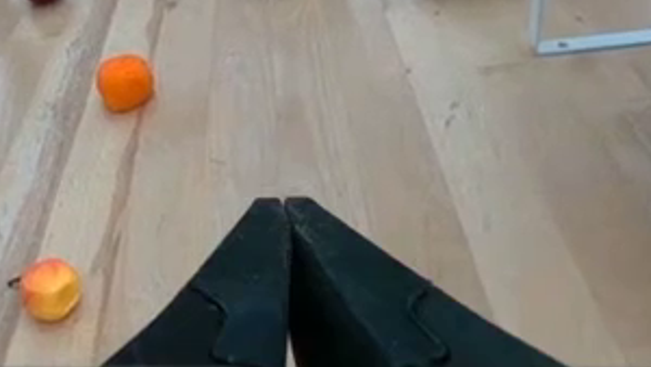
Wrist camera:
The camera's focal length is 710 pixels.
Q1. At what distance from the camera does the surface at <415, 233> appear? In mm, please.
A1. Looks like 386 mm.

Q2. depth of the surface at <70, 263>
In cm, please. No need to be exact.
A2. Its depth is about 38 cm.

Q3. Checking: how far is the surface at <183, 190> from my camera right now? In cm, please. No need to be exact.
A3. Its depth is about 42 cm.

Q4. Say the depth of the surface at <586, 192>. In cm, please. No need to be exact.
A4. 40 cm.

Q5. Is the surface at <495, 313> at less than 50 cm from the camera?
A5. yes

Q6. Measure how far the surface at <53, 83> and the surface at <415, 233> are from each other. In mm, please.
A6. They're about 312 mm apart.

